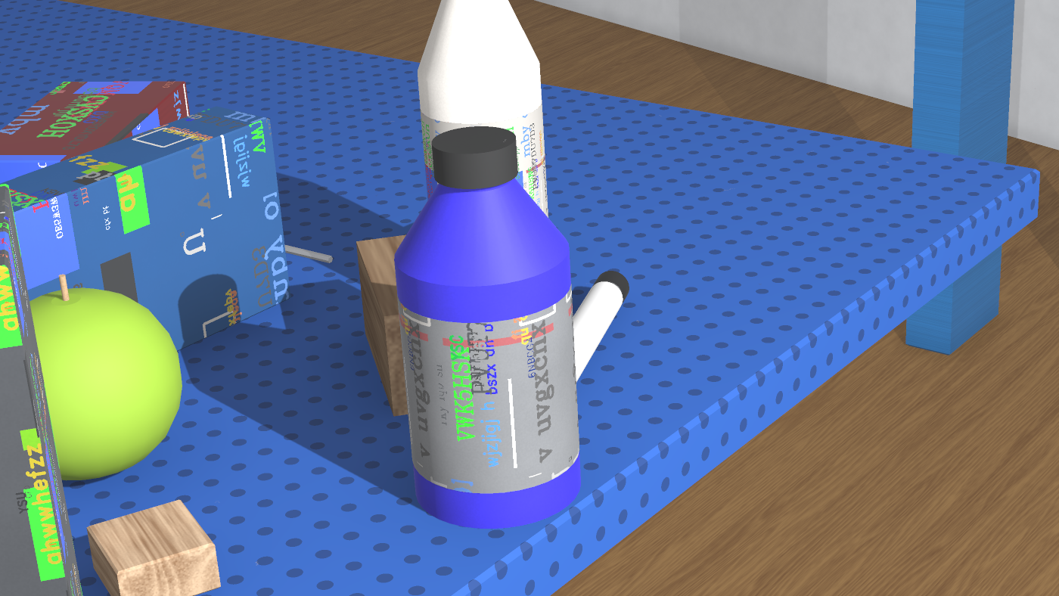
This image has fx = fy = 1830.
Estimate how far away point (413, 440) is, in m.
0.684
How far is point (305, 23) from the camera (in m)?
4.576
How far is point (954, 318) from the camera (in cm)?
264.3
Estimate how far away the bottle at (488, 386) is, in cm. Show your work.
Real size ≈ 14.8 cm
Edges: (474, 126), (497, 528)
Size in pixels = √((497 − 474)² + (528 − 126)²) = 403 px
Depth = focal length × real size / size in pixels = 1830 × 14.8 / 403 = 67.2 cm
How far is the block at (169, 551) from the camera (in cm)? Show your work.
Real size ≈ 4.4 cm
Edges: (97, 573), (210, 540)
Size in pixels = √((210 − 97)² + (573 − 540)²) = 118 px
Depth = focal length × real size / size in pixels = 1830 × 4.4 / 118 = 68.2 cm
